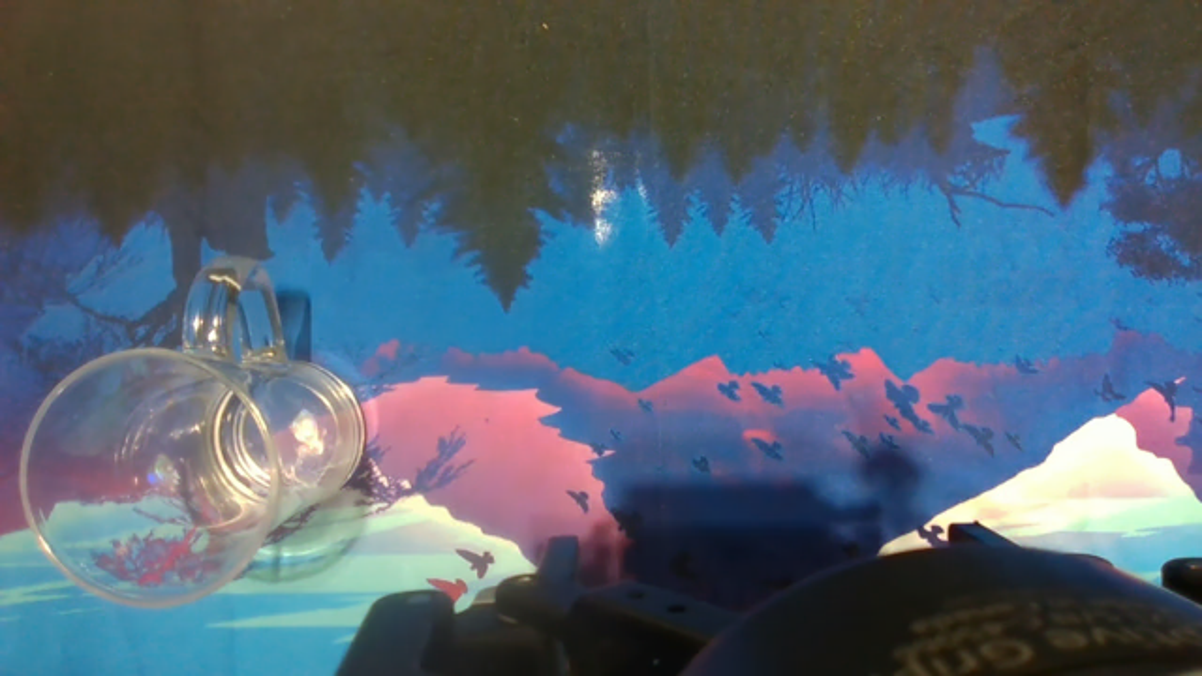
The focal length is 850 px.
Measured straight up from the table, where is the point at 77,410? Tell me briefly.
The point at 77,410 is 12.0 cm above the table.

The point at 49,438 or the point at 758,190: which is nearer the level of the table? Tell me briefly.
The one that's lower is the point at 758,190.

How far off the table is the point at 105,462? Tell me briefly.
Measured up from the table, the point at 105,462 is at 9.5 cm.

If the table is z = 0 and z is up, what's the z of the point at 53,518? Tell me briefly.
The point at 53,518 is 12.1 cm above the table.

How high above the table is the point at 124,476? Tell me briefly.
The point at 124,476 is 8.1 cm above the table.

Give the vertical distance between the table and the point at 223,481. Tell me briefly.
The point at 223,481 is 2.7 cm above the table.

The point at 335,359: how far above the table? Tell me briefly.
The point at 335,359 is 0.0 cm above the table.

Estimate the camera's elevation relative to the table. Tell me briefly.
The lens's height over the table is 42.5 cm.

